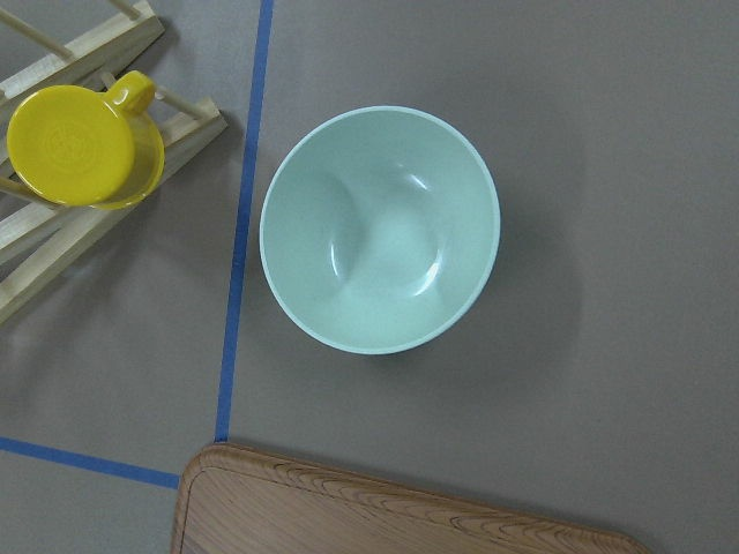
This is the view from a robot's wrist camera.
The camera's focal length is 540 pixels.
Question: In this image, is point (x=404, y=282) over 67 centimeters away from the camera? Write 1 for yes and 0 for no.
Answer: 0

Question: Any idea how far point (x=4, y=297) is from point (x=673, y=156)? A rough figure will do.
Answer: 48 centimeters

Question: what is distance of point (x=673, y=156) to the camera
A rough figure will do.
Answer: 30 centimeters

Question: Quick one: point (x=596, y=267) or point (x=280, y=329), which is farther out from the camera?
Answer: Point (x=280, y=329)

Question: How much distance lies between point (x=166, y=174) and point (x=404, y=282), point to point? A rough figure will do.
Answer: 20 centimeters

